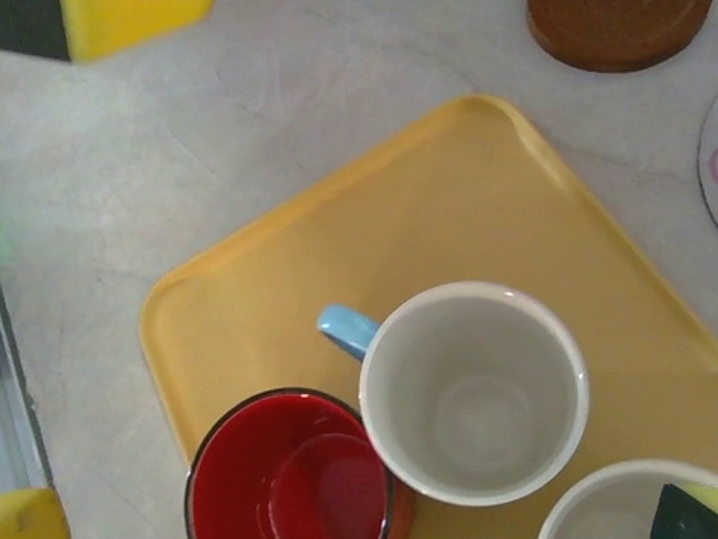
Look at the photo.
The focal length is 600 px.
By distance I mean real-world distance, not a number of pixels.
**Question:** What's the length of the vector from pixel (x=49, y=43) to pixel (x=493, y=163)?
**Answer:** Approx. 10.5 inches.

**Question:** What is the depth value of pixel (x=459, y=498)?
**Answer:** Approx. 8.0 inches.

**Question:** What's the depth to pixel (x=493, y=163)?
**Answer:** Approx. 14.3 inches.

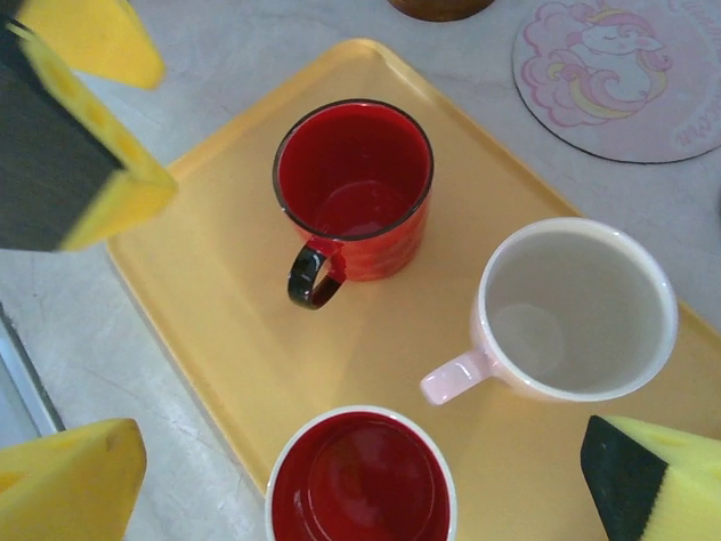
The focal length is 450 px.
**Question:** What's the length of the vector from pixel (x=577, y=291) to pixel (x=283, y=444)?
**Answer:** Approx. 7.7 inches.

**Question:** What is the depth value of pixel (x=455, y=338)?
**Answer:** Approx. 11.5 inches.

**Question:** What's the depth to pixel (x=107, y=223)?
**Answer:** Approx. 5.2 inches.

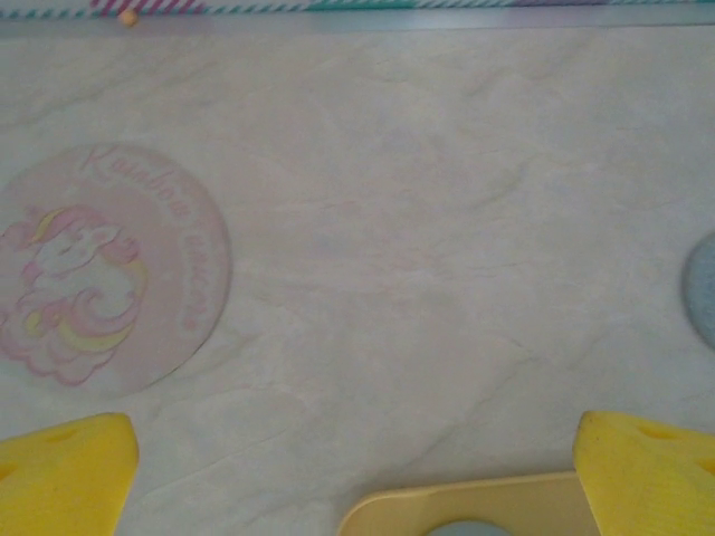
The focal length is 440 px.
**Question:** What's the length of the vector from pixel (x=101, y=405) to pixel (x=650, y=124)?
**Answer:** Approx. 18.4 inches.

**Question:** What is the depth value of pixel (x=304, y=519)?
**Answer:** Approx. 11.6 inches.

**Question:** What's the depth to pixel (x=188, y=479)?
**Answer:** Approx. 11.6 inches.

